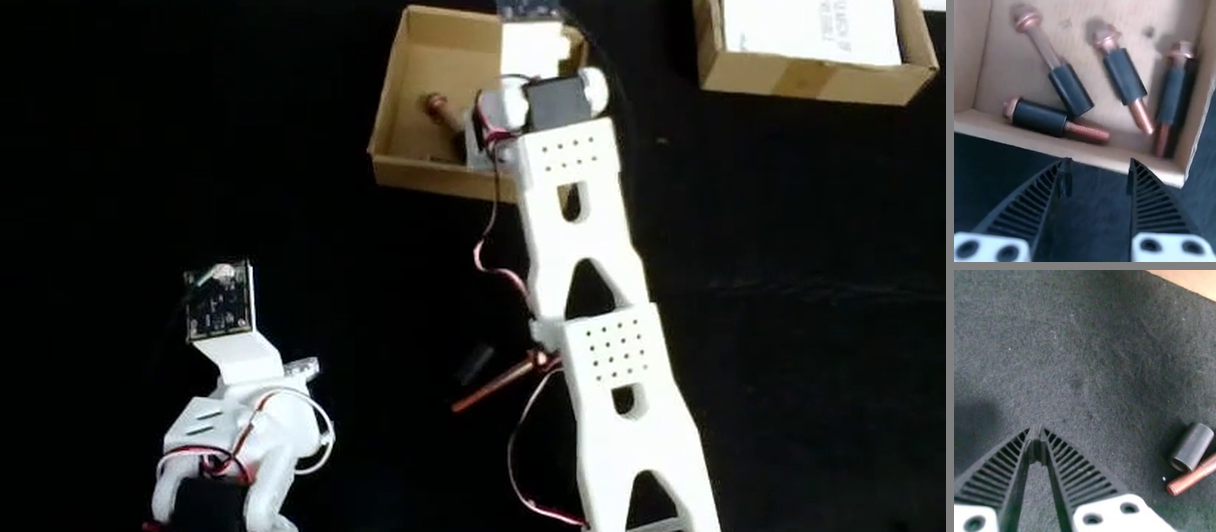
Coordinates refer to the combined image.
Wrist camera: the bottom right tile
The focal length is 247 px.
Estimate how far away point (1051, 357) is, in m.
0.162
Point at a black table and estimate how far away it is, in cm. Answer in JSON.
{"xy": [1001, 335], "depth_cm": 15.7}
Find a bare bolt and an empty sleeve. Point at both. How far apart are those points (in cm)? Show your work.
Bare bolt: at (1203, 465), depth ≈ 16.8 cm
Empty sleeve: at (1191, 448), depth ≈ 16.2 cm
Gap across the image ≈ 1.7 cm
Depth gap = 16.8 − 16.2 = 0.6 cm
Straight-line distance = √(gap across the image² + depth gap²) = √(1.7² + 0.6²) = 1.8 cm
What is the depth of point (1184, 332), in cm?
19.5
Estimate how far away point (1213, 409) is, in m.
0.185
